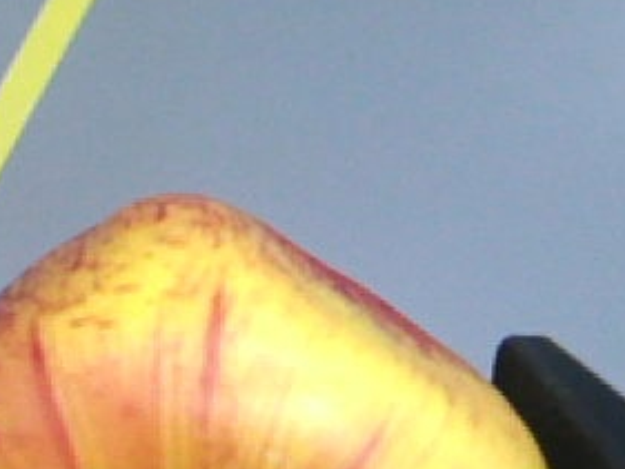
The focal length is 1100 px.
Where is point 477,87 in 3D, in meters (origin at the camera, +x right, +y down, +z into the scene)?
(0.182, -0.164, 1.236)

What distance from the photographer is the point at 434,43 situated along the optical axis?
49.51 inches

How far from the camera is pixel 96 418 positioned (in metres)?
0.091

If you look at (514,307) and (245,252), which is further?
(514,307)

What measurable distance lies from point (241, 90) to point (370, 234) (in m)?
0.226

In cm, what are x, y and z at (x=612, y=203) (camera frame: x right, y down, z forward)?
(30.7, -3.4, 117.6)

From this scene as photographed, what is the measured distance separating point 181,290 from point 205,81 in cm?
117.7

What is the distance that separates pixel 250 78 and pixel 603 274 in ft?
1.423

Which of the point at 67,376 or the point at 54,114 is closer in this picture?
the point at 67,376

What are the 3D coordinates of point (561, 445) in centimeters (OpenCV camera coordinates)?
(2.2, 1.9, 10.4)

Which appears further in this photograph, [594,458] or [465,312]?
[465,312]

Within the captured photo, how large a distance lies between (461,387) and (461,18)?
1.199 meters

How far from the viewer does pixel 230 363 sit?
93 mm

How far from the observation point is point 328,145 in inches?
48.36

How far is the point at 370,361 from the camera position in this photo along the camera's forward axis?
99 millimetres

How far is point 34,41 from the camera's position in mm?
1274

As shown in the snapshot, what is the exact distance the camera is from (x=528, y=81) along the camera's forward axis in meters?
1.233

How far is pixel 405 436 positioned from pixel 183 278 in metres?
0.023

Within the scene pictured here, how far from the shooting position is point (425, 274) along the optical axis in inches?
46.11

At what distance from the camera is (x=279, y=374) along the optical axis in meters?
0.094

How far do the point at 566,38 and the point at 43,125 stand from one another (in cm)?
59.9
